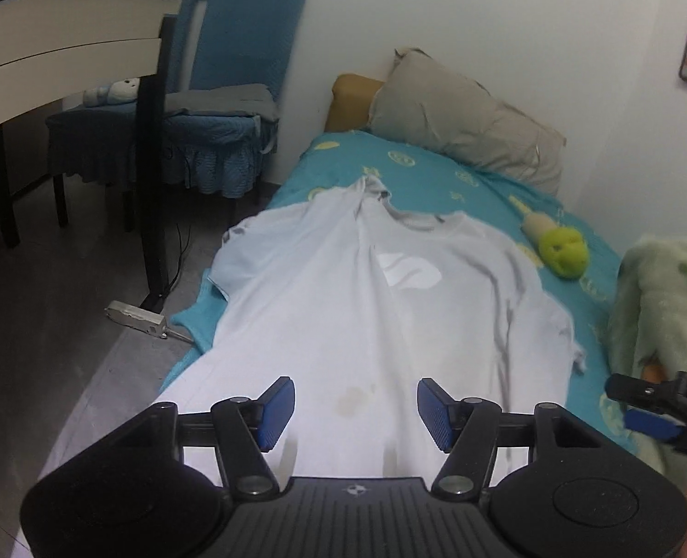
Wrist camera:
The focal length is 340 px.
Q1. Tell me if the white T-shirt at (353, 295) is beyond 0.86 m from the camera.
Options: No | Yes
A1. No

Q2. does the spot at pixel (440, 263) exceed 0.6 m in distance from the camera
Options: Yes | No
A2. No

Q3. How far is the green plush toy at (562, 251) from me, looking through this camera?
Options: 1.207 m | 4.718 m | 2.386 m | 0.610 m
A3. 0.610 m

Q4. what is distance of the grey pillow at (464, 120) to the camera
Options: 0.437 m | 2.047 m | 0.946 m
A4. 0.946 m

Q5. How far does the camera sit from the spot at pixel (239, 496)?
Options: 0.056 m | 0.028 m
A5. 0.056 m

Q6. Is the spot at pixel (311, 93) farther from the camera than the spot at pixel (570, 453)?
Options: No | Yes
A6. Yes

Q7. what is distance between the spot at pixel (440, 263) and the white T-shirt at (353, 295)
Options: 0.323 m | 0.158 m
A7. 0.158 m

Q8. Which is farther from the spot the photo was taken from, the spot at pixel (570, 239) or the spot at pixel (412, 464)?
Options: the spot at pixel (570, 239) | the spot at pixel (412, 464)
A8. the spot at pixel (570, 239)

